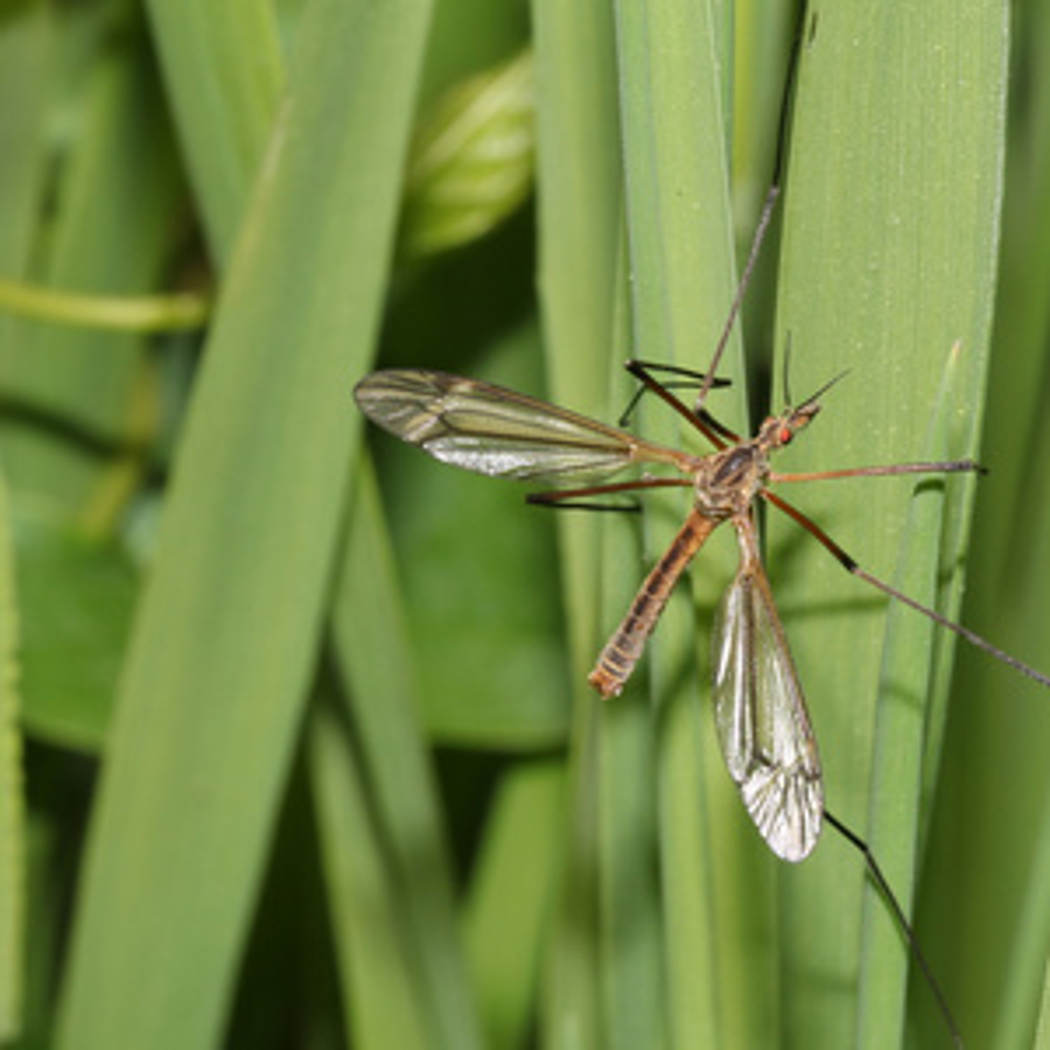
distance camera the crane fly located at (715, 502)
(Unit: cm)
14.0 cm
